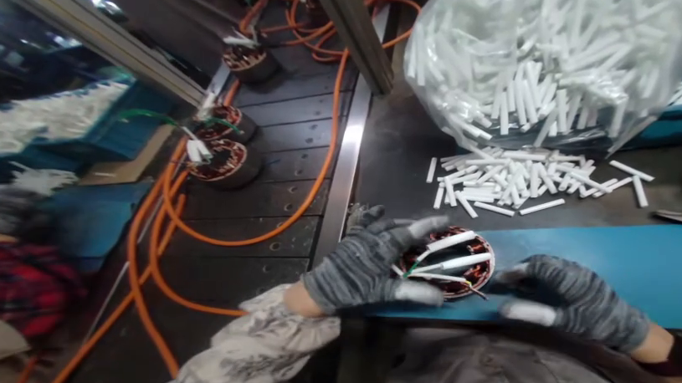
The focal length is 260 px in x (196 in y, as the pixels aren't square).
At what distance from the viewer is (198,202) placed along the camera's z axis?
0.701m

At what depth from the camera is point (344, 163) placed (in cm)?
54.9

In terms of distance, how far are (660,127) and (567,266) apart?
0.298m

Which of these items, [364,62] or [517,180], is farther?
[364,62]

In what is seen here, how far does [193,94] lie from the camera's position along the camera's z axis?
35.97 inches

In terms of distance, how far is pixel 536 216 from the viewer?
304 millimetres

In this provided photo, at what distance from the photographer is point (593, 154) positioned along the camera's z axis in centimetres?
31.5

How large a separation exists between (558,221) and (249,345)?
0.393 m

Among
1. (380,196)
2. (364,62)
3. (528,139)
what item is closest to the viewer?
(528,139)

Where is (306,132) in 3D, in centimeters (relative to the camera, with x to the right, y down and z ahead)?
(-6.3, -16.2, 67.0)

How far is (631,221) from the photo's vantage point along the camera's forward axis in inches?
9.53

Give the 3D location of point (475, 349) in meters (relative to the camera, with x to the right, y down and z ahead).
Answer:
(0.174, 0.285, 0.279)

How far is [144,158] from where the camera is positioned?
86.3 centimetres

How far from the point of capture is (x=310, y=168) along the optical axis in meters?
0.597

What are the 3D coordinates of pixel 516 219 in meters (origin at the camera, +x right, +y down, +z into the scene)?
(0.240, 0.046, 0.314)

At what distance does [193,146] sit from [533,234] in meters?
0.621

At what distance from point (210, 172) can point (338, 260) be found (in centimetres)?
46.9

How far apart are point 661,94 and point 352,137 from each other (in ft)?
1.538

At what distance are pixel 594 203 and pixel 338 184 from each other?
1.381 feet

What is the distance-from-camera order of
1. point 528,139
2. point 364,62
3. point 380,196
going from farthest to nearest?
point 364,62, point 380,196, point 528,139

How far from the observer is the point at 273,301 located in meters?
0.263

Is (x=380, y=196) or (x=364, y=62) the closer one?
(x=380, y=196)
